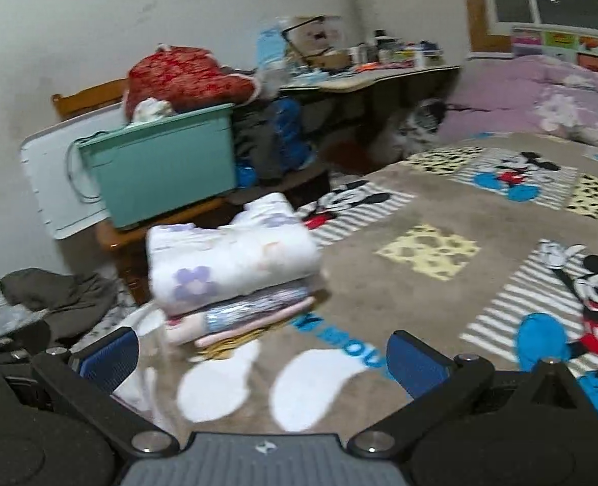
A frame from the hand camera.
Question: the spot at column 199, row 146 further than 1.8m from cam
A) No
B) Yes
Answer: A

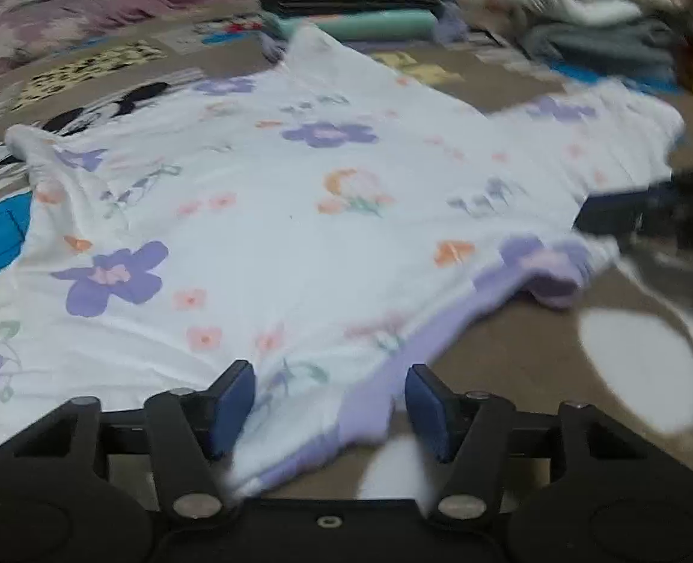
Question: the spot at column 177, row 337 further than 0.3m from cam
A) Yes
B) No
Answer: B

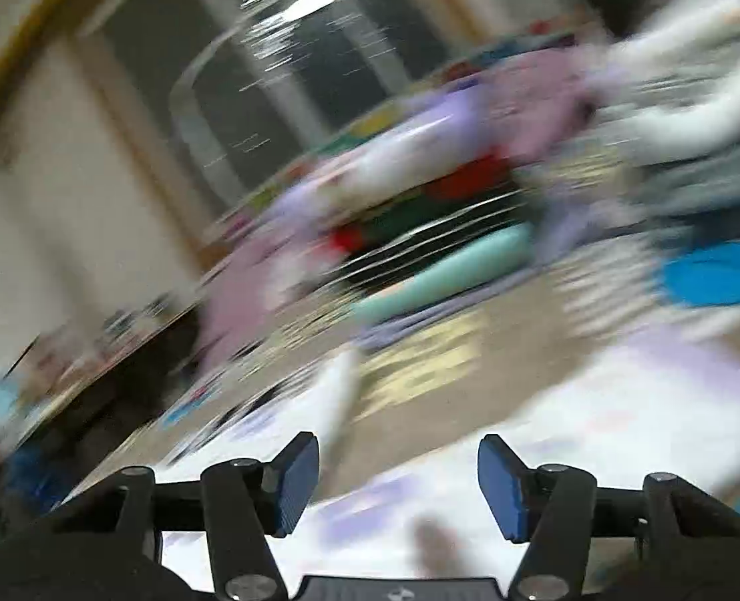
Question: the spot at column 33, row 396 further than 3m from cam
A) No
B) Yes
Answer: A

